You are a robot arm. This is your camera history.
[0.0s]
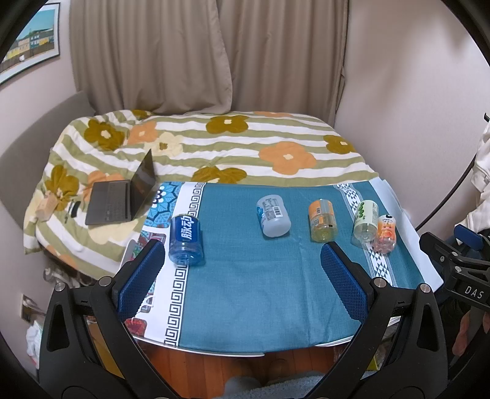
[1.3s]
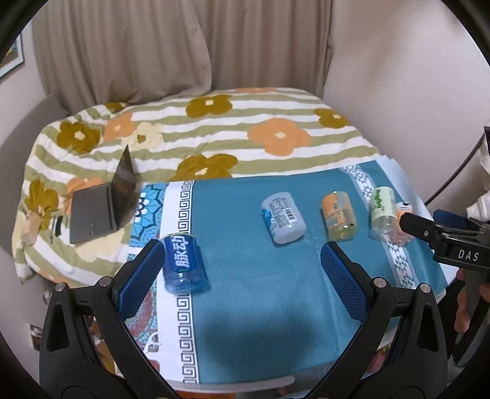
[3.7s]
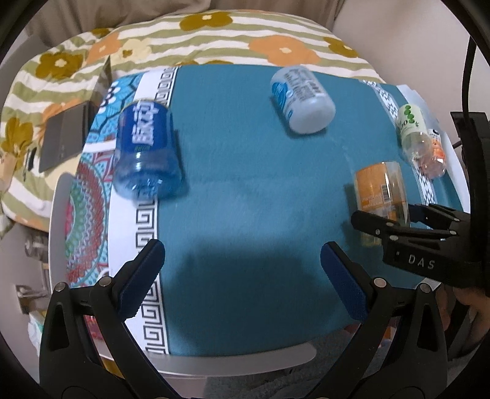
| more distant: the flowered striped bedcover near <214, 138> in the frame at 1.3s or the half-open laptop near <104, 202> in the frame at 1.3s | The flowered striped bedcover. |
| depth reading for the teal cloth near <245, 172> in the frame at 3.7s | 204 millimeters. |
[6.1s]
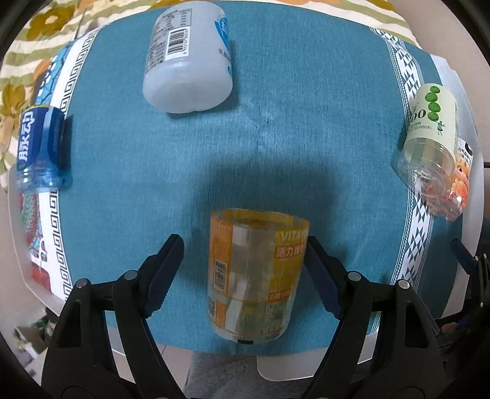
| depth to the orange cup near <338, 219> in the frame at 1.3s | 304 millimeters. |
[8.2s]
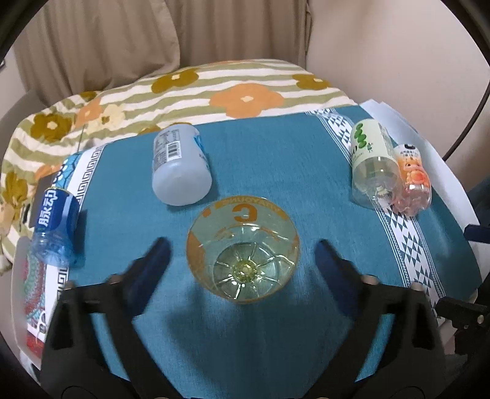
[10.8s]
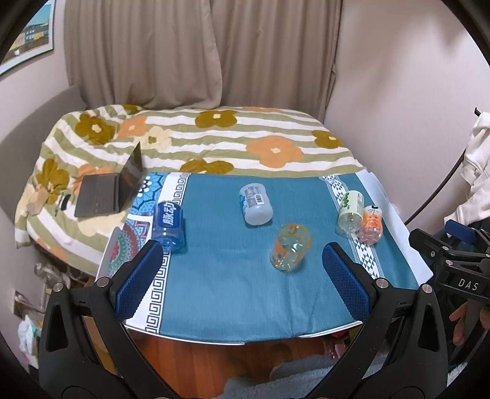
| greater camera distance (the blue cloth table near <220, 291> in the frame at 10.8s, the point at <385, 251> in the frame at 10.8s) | The point at <385, 251> in the frame at 10.8s. |
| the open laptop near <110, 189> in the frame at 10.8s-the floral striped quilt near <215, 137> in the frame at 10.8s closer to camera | The open laptop. |
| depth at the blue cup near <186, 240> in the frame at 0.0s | 321 millimeters. |
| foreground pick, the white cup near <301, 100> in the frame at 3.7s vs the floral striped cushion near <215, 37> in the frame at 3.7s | The white cup. |
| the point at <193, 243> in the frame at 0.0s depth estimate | 325 millimeters. |
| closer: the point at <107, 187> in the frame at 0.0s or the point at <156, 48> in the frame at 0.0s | The point at <107, 187> in the frame at 0.0s. |
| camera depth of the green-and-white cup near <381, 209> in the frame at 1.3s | 315 millimeters. |
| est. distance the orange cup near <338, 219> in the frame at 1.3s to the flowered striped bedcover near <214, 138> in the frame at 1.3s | 670 millimeters. |
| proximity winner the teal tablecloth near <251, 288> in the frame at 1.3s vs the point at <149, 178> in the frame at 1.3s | The teal tablecloth near <251, 288> in the frame at 1.3s. |
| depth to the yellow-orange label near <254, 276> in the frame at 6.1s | 85 millimeters. |
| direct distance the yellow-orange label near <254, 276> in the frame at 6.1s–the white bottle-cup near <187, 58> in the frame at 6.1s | 119 millimeters. |
